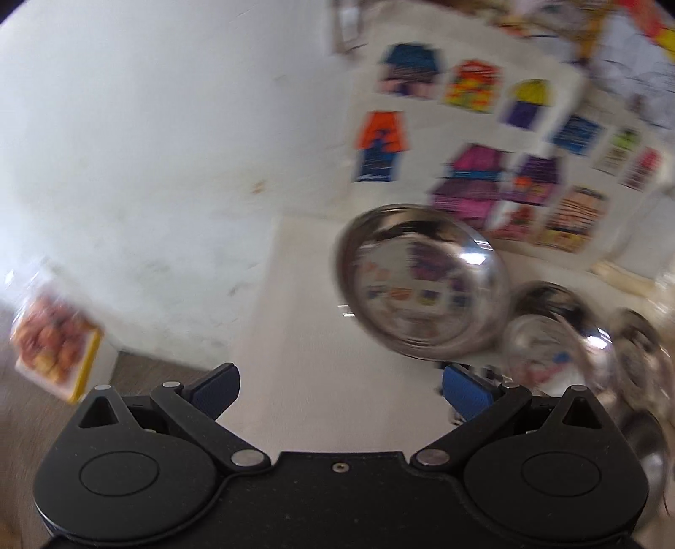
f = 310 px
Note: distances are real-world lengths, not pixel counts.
<question>Let me check the distance from point 171,343 to point 203,267.</question>
<answer>around 19.1 in</answer>
<question>Checking: how far is point 423,185 from point 364,221?</question>
<answer>around 3.1 in</answer>
<question>Find the distance between point 333,442 and point 434,139.</question>
<answer>around 10.9 in</answer>
